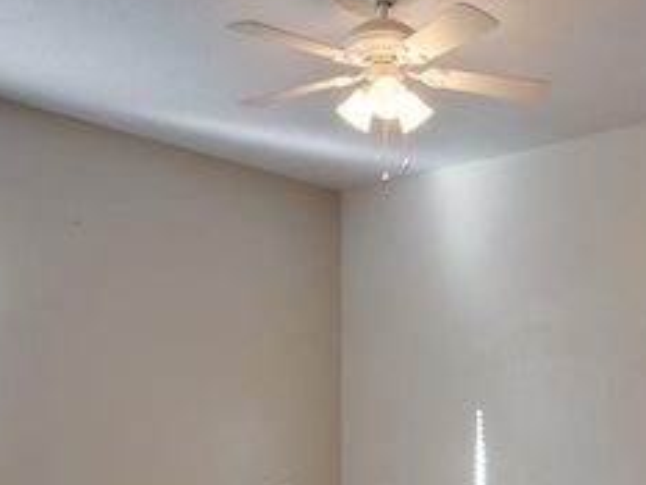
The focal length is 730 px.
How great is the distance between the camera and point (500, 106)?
3533mm

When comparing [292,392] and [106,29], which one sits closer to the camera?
[106,29]

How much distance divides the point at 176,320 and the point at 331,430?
138cm

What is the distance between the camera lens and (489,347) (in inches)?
168

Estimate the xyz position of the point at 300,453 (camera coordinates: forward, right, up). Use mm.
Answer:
(4870, -135, -1426)

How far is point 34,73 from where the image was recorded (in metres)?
3.61

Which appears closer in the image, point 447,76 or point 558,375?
point 447,76

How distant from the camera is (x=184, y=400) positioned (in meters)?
4.38

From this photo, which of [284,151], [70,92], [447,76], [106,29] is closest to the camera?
[447,76]

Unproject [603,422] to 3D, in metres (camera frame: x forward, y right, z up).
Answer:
(3.63, 1.50, -0.96)

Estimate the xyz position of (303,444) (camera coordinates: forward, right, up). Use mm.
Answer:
(4891, -116, -1375)

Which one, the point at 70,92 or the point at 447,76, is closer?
the point at 447,76

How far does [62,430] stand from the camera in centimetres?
393

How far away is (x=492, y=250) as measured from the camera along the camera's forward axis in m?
4.34

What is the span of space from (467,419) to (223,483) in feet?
5.03

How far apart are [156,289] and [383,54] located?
7.95 ft

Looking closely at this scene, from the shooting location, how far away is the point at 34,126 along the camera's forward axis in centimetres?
409

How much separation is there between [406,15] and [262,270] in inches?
96.7

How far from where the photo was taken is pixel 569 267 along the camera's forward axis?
3.92m

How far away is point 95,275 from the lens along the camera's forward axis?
4.16 m

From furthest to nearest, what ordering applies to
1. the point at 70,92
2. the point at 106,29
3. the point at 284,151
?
the point at 284,151 > the point at 70,92 > the point at 106,29

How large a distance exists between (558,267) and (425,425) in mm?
1366

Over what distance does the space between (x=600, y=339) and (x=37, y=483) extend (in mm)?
2954
